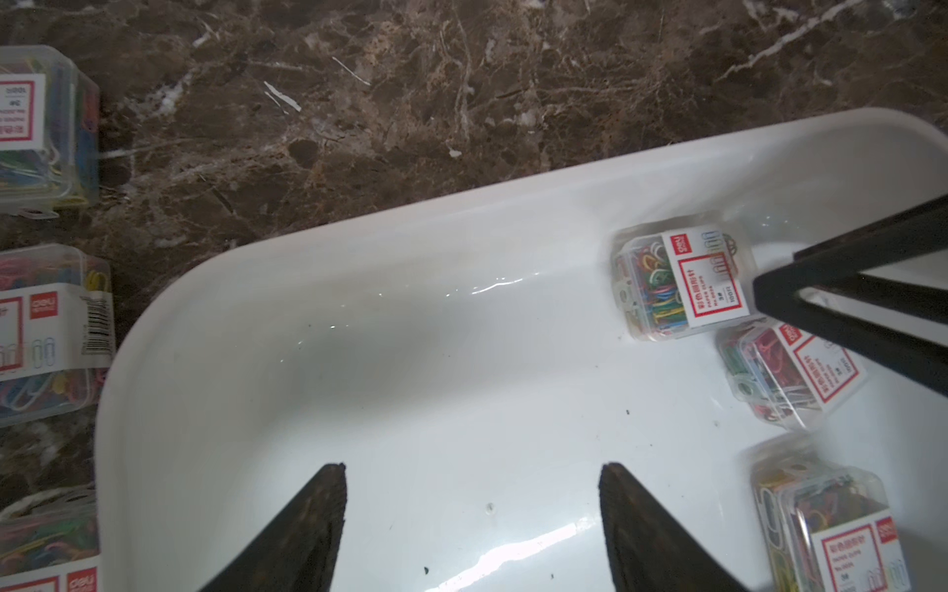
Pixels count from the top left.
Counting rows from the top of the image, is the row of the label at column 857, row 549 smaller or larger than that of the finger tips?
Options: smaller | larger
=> larger
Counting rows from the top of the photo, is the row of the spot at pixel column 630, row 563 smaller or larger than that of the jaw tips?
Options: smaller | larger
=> larger
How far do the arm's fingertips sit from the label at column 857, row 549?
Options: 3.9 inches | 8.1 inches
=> 8.1 inches
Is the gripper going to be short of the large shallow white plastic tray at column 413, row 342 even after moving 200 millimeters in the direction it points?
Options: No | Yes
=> No
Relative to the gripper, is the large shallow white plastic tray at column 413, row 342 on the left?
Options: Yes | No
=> Yes
